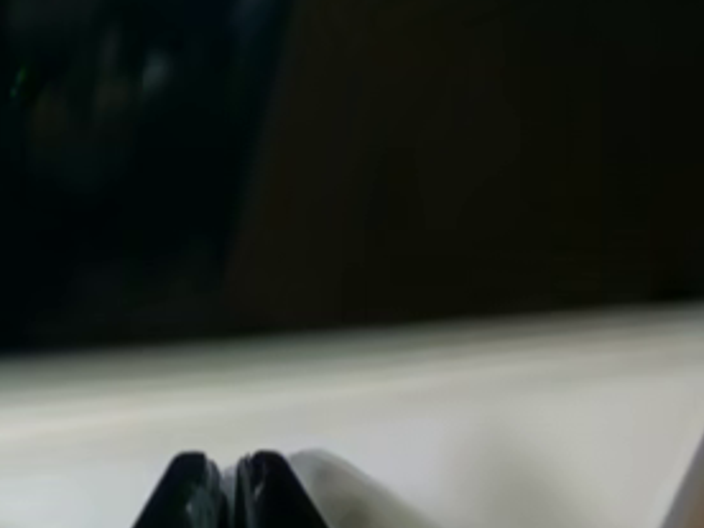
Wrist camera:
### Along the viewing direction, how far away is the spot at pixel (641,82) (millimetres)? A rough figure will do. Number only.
684

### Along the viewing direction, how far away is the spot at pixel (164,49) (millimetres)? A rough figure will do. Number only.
438

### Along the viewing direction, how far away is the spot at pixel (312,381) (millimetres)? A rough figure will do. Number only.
572

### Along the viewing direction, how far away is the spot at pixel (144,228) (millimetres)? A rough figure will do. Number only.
476

